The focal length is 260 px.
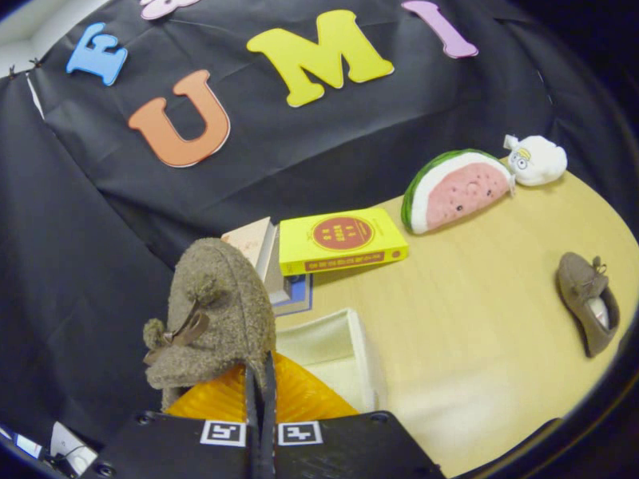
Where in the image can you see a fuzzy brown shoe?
(215, 312)

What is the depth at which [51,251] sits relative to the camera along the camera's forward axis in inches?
19.28

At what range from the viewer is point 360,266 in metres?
0.577

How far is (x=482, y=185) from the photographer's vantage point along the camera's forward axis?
490mm

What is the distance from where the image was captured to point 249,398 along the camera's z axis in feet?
0.279

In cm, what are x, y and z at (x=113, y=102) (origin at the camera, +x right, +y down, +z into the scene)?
(-67.6, -56.2, 54.2)

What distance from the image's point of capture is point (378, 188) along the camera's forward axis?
822mm

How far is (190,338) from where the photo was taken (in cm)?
11.7

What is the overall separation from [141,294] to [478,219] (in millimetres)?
1133

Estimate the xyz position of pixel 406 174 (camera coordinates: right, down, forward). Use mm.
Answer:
(295, -242, 797)

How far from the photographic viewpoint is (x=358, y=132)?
71.2 centimetres

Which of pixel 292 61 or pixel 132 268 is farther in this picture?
pixel 132 268

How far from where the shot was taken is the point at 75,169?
0.594 m

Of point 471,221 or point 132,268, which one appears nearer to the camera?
point 471,221

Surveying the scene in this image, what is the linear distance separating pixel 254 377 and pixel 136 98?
945 millimetres

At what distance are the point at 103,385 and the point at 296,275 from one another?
34.46 inches

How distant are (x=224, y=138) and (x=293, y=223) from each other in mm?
392

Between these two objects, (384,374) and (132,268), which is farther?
(132,268)

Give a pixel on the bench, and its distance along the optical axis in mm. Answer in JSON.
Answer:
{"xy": [471, 331], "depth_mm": 340}
